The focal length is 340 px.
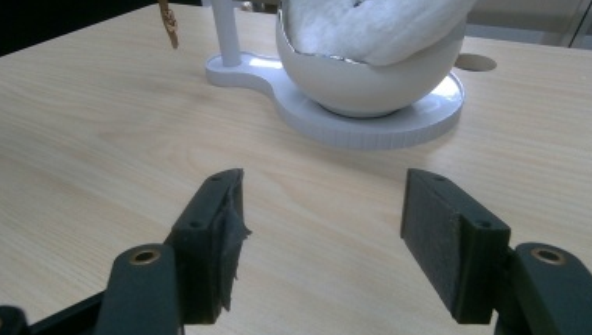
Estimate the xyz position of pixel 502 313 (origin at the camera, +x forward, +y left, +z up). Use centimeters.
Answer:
(7.0, -4.3, -3.1)

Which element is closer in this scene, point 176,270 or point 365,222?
point 176,270

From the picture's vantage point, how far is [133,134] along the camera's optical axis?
0.283 meters

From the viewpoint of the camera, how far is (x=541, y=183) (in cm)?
22.2

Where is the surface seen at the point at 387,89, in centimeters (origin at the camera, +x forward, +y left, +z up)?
(22.1, -5.9, 5.1)

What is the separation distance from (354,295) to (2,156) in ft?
0.954

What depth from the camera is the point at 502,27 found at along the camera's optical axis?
1370 millimetres

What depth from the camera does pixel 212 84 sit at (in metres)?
0.348

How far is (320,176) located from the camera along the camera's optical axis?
0.235 m

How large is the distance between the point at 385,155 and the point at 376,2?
0.339ft

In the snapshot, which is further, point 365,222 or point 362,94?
point 362,94

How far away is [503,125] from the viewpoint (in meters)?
0.274

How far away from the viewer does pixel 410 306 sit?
16.2 cm

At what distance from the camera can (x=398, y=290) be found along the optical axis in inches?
6.62

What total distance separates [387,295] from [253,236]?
0.080 meters

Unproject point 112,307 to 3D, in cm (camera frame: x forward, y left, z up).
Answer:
(5.2, 2.9, -2.2)

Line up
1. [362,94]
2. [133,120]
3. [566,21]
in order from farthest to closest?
[566,21] → [133,120] → [362,94]

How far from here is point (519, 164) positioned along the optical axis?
237mm

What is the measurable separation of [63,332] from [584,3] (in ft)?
5.480

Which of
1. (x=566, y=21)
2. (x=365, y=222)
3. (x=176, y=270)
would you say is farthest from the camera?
(x=566, y=21)

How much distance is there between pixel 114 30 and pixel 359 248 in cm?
49.8

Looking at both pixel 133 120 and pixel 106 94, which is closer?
pixel 133 120

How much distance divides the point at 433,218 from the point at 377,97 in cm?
15.3
